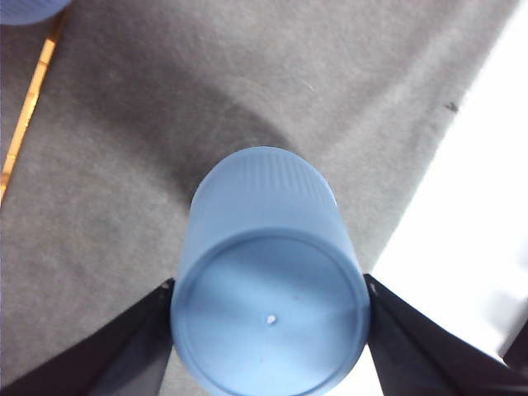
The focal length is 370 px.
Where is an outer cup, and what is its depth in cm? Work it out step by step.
Location: (270, 317)
Edges: (179, 271), (360, 271)
Size in the image = 360 − 179 = 181 px
Real size ≈ 5.0 cm
Depth = focal length × real size ÷ size in the image = 370 × 5.0 ÷ 181 = 10.2 cm
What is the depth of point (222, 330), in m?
0.105
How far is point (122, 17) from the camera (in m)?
0.236
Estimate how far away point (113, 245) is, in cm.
26.4
